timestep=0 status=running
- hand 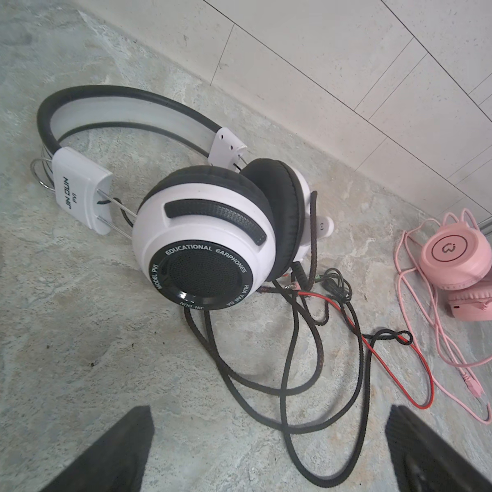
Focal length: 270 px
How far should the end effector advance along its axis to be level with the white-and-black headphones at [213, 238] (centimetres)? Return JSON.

{"estimate_cm": 8.7}

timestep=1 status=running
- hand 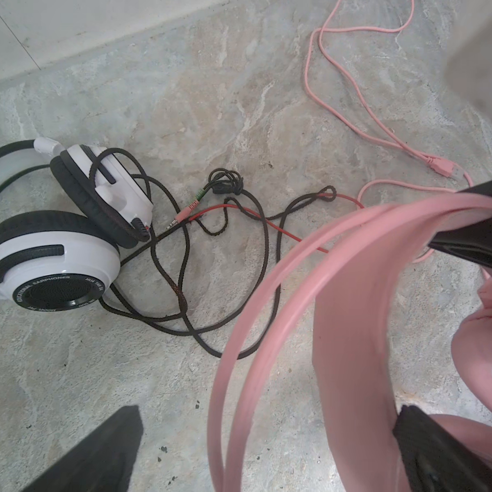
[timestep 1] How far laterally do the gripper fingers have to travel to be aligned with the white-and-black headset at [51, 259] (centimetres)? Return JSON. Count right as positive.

{"right_cm": -17.3}

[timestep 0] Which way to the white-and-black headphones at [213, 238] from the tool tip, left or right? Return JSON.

{"estimate": "left"}

